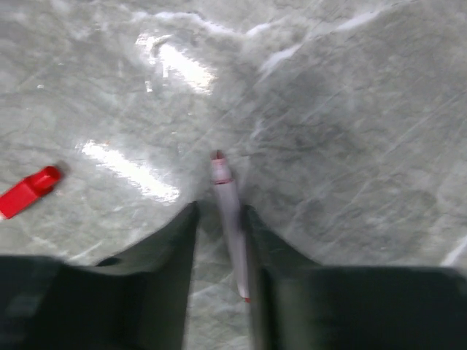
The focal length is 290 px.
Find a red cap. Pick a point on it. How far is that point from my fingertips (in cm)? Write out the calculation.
Where the fingertips would meet: at (221, 210), depth: about 14.9 cm
Red cap: at (29, 191), depth: about 13.9 cm
Ahead = object depth - fingertip depth = 13.9 - 14.9 = -1.0 cm
Right of the fingertips: about -9.4 cm
Down from the fingertips: about -1.1 cm
Straight-line distance = sqrt(ahead^2 + right^2 + down^2) = sqrt((-1.0)^2 + (-9.4)^2 + (-1.1)^2) = 9.5 cm
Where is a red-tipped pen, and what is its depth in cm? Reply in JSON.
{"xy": [232, 227], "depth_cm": 15.5}
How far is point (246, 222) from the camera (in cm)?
11.9
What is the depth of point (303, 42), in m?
0.13
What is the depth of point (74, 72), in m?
0.14
